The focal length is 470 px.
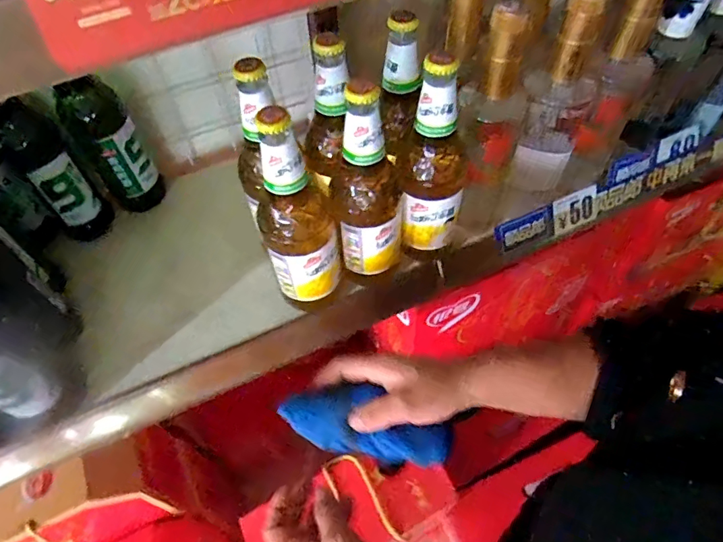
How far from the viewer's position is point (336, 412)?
417mm

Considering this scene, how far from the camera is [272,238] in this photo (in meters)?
0.429

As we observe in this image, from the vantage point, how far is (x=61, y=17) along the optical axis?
20.8 cm

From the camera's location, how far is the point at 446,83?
0.391m

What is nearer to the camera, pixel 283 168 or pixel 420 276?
pixel 283 168

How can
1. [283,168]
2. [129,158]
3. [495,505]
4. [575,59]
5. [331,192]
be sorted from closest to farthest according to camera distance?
[283,168], [575,59], [331,192], [129,158], [495,505]

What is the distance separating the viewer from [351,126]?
392 mm

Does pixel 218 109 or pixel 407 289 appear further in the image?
pixel 218 109

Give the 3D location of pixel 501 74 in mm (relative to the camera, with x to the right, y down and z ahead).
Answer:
(124, -174, 425)

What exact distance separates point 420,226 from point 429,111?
129 mm

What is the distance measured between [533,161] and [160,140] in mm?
490

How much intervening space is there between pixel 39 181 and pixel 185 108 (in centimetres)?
21.3

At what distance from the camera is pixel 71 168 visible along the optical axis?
53.4 cm

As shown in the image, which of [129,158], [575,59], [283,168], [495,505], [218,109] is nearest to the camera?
[283,168]

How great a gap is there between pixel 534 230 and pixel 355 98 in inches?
12.47

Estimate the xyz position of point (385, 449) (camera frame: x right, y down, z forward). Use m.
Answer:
(0.020, 0.152, 0.405)

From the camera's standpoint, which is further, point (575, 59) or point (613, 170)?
point (613, 170)

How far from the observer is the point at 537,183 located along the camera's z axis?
1.859 feet

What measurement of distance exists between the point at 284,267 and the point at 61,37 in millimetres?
279

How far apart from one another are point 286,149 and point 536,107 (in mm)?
273

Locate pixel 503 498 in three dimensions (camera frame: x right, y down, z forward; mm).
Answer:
(249, 401, 844)

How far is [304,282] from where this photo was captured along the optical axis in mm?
477

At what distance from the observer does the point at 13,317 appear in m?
0.433
